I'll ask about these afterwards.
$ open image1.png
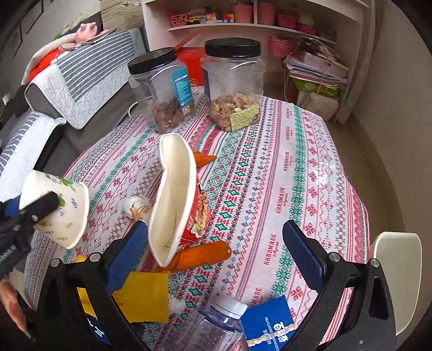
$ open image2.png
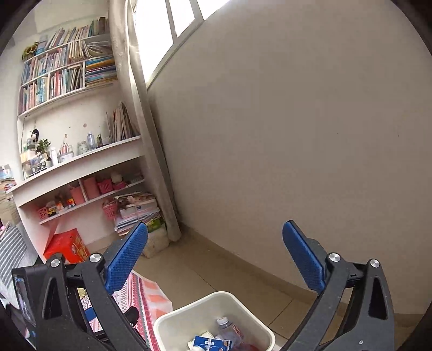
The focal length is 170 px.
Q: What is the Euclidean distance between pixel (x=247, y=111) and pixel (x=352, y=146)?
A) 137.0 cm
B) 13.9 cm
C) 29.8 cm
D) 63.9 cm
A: C)
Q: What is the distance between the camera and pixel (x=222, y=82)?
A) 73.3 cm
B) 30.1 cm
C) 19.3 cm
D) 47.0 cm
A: D)
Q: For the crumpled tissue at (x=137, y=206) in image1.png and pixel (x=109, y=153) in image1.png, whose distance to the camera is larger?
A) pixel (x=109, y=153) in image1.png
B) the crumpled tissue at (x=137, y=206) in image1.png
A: A)
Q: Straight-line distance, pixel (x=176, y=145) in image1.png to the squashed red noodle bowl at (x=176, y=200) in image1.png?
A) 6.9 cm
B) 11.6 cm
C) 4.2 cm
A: A)
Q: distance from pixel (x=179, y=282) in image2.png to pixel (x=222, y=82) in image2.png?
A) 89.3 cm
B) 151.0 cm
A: A)
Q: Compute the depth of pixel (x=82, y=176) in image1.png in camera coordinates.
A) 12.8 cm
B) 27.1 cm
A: B)
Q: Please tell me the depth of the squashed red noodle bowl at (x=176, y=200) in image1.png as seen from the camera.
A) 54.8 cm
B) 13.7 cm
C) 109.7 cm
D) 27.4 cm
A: B)
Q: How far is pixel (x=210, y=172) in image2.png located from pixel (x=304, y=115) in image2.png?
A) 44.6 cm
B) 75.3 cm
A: A)
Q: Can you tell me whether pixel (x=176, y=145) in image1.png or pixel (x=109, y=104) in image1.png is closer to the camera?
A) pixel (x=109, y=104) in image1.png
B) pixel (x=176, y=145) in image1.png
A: B)
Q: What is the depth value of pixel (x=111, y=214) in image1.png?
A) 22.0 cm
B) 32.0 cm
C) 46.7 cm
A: A)
